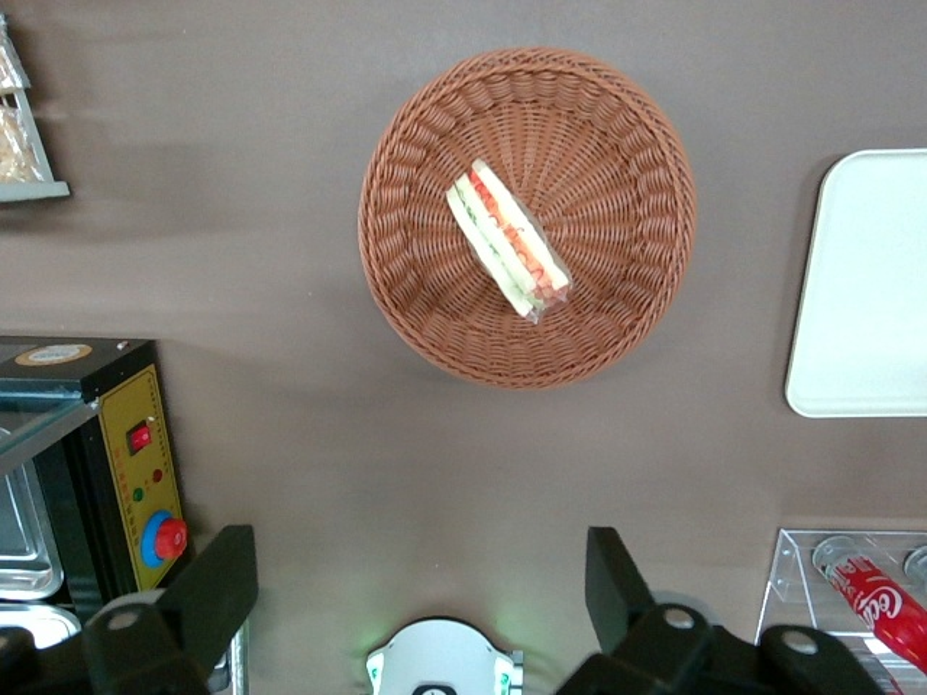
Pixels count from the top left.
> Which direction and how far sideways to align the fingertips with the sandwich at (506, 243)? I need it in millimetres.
Right 45 millimetres.
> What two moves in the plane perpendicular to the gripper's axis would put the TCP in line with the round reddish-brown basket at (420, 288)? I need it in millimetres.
Left 31 millimetres / up 52 millimetres.
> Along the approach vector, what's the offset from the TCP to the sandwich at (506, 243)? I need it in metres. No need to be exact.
0.31 metres.
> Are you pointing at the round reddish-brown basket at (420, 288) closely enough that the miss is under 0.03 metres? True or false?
False.
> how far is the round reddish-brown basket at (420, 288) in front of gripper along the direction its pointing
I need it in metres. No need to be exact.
0.40 metres.
